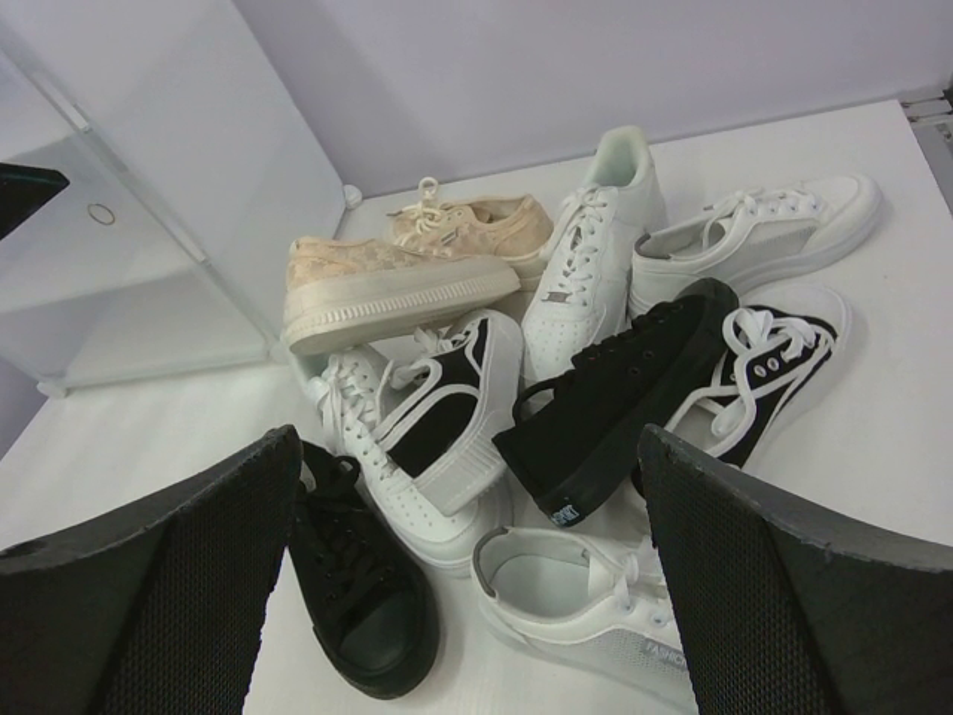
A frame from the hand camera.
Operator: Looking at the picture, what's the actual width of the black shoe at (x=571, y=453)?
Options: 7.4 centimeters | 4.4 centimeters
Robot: 7.4 centimeters
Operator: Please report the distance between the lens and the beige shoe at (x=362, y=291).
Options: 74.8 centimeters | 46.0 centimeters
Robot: 46.0 centimeters
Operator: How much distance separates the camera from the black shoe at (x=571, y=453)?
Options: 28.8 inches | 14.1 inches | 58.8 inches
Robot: 14.1 inches
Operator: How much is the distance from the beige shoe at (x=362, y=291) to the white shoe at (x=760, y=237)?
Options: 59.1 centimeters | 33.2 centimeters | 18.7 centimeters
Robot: 33.2 centimeters
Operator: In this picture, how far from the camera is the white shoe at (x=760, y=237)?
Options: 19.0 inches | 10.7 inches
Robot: 19.0 inches
